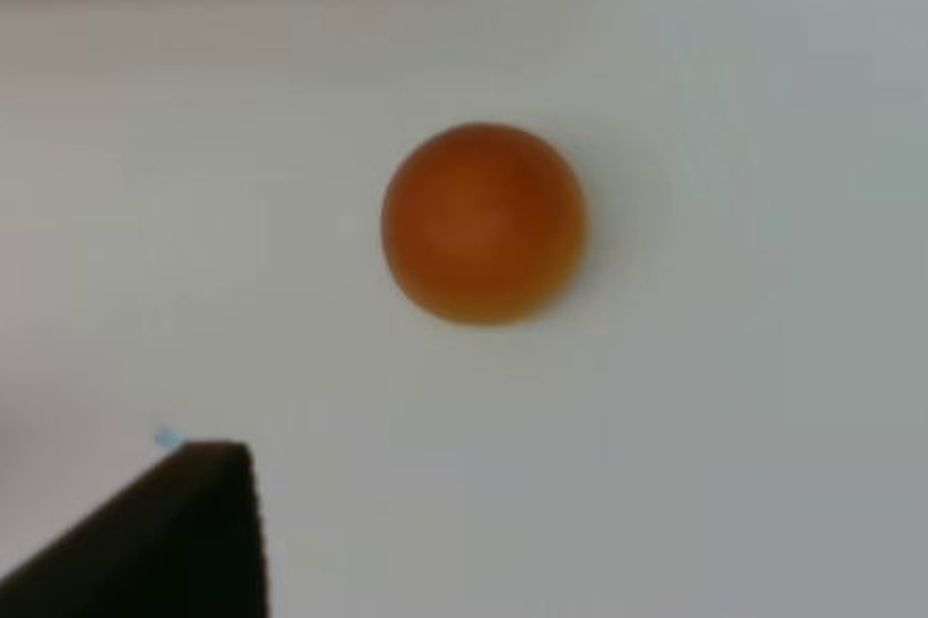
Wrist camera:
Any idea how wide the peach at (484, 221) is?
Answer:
2.5 inches
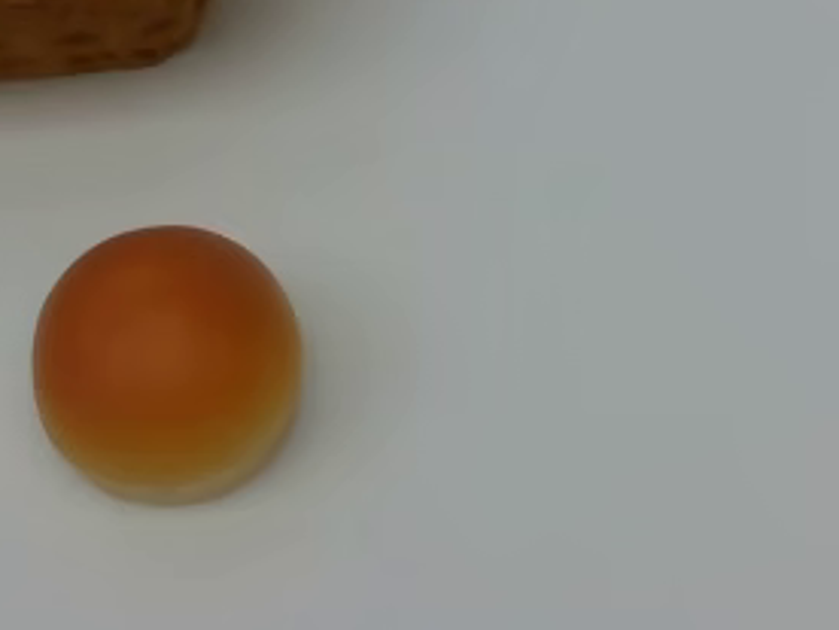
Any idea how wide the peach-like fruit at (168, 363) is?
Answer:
2.5 inches
